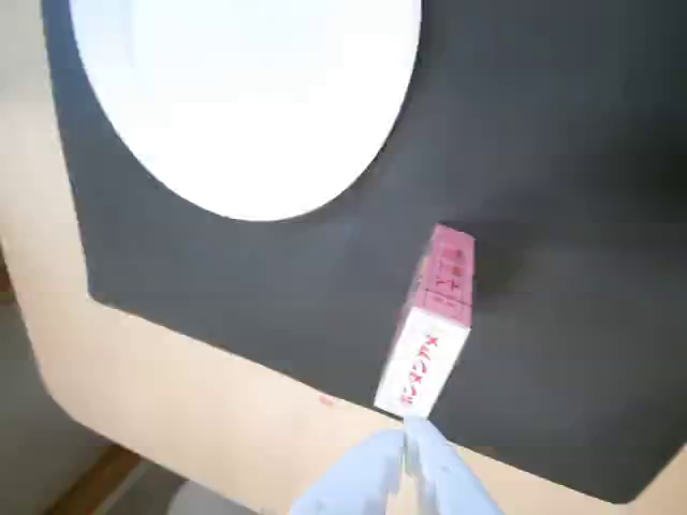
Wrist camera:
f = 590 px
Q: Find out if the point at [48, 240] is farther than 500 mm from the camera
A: No.
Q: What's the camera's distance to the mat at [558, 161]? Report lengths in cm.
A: 21.8
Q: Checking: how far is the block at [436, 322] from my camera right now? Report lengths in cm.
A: 12.6
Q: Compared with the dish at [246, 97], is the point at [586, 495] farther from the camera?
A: Yes.
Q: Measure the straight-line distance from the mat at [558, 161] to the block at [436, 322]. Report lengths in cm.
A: 11.9
